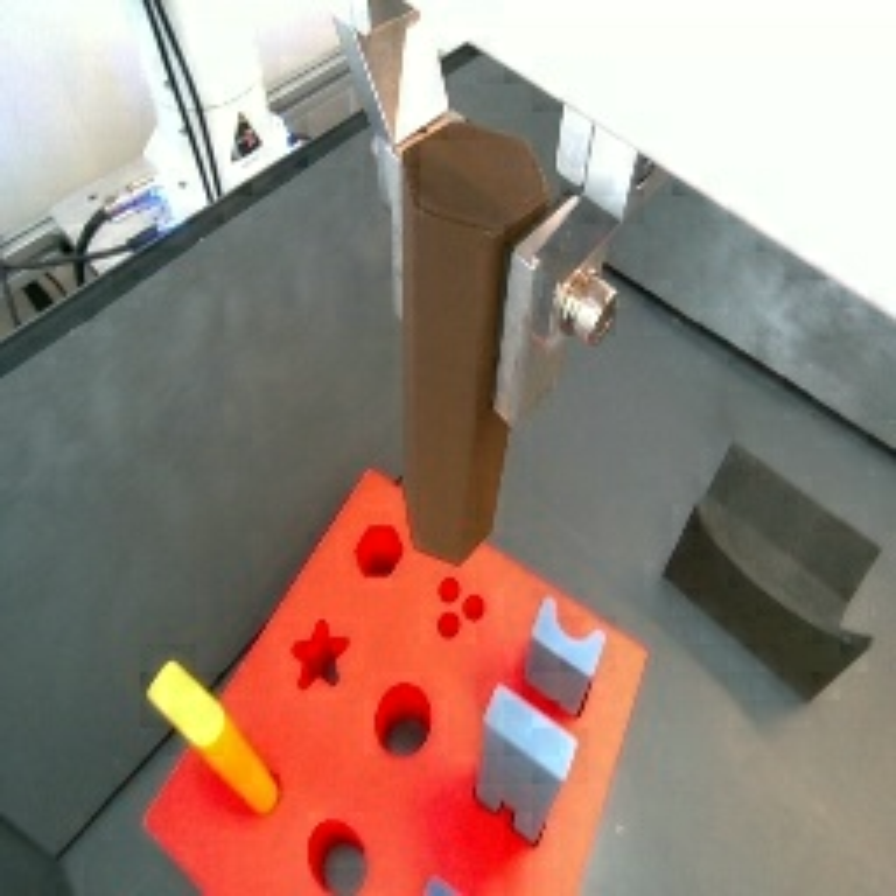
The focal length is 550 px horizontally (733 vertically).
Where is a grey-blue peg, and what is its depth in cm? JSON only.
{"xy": [565, 652], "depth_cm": 31.5}
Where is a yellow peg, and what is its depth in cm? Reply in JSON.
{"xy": [208, 736], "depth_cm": 24.6}
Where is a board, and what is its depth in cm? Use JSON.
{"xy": [404, 684], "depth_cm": 36.0}
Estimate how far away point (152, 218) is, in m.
0.605
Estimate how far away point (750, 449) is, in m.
0.511
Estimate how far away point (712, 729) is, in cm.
39.1
